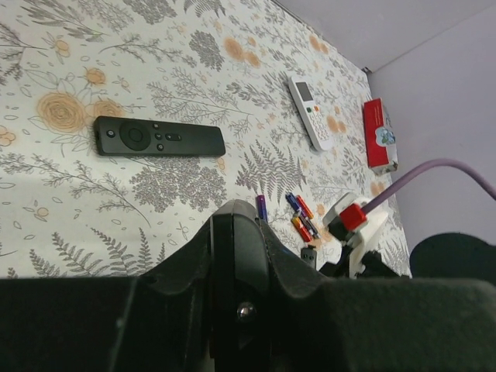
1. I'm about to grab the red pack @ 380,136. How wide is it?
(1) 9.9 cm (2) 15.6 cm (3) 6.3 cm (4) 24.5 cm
(3) 6.3 cm
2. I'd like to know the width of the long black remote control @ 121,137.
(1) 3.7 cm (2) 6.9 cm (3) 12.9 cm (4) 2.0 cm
(1) 3.7 cm
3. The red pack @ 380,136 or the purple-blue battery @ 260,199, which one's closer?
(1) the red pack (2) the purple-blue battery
(2) the purple-blue battery
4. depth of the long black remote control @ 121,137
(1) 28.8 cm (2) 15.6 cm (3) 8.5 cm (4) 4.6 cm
(1) 28.8 cm
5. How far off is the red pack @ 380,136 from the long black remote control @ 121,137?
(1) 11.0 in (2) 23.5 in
(2) 23.5 in
